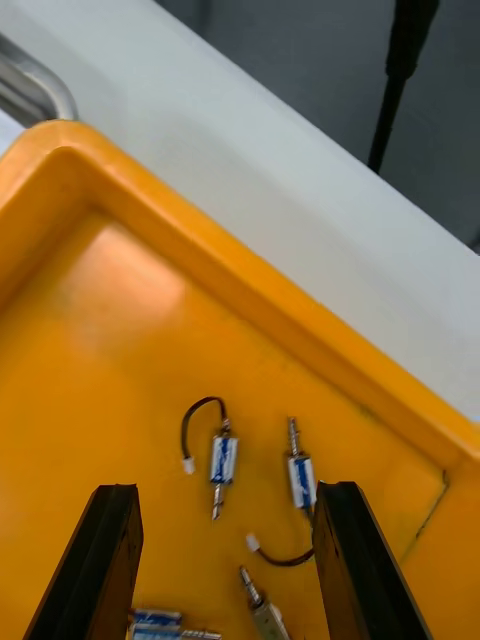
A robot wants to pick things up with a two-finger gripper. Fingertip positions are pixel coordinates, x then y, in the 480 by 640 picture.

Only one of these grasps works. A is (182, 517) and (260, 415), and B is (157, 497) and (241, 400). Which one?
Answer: A

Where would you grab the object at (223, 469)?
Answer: [[192, 467], [250, 466]]

